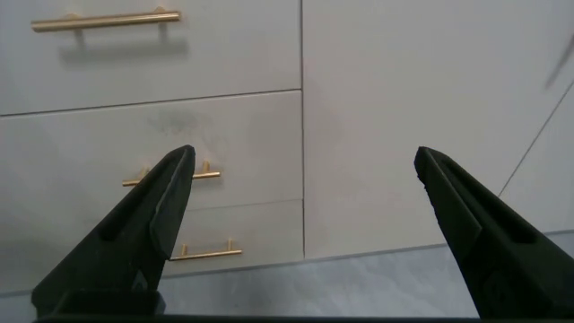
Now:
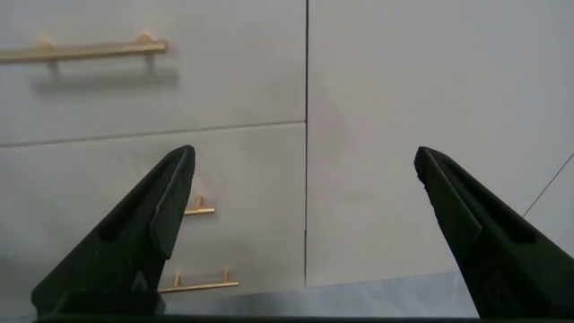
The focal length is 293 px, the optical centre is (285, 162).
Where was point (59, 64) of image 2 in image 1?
[84, 32]
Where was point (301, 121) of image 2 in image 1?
[297, 89]
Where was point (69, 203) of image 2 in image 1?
[87, 169]
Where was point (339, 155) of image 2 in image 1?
[333, 123]
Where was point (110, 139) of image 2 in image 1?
[126, 106]
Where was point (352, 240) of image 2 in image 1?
[348, 210]
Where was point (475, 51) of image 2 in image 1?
[453, 22]
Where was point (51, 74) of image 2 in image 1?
[77, 42]
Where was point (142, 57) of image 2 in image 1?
[157, 26]
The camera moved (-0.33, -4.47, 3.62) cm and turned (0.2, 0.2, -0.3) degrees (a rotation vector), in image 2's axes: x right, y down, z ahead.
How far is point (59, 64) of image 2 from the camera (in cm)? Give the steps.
In image 1: (84, 32)
Lens distortion: small
Without the rotation = (84, 32) rotated by (-0.2, -0.2, 0.3) degrees = (83, 32)
Disparity in y = 32 − 64 = -32 px
Pixels from centre = 32 − 162 = -130 px
Depth = (focal length × move down − pixels from centre × move ahead) / disparity = (293 × (-4.47) − (-130) × 3.62) / (-32) = (-1309.71 − (-470.6)) / (-32) = -839.11 / (-32) = 26.2 cm
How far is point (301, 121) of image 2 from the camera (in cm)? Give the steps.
In image 1: (297, 89)
Lens distortion: small
Without the rotation = (297, 89) rotated by (-0.2, -0.2, 0.3) degrees = (296, 90)
Disparity in y = 90 − 121 = -31 px
Pixels from centre = 90 − 162 = -72 px
Depth = (focal length × move down − pixels from centre × move ahead) / disparity = (293 × (-4.47) − (-72) × 3.62) / (-31) = (-1309.71 − (-260.64)) / (-31) = -1049.07 / (-31) = 33.8 cm
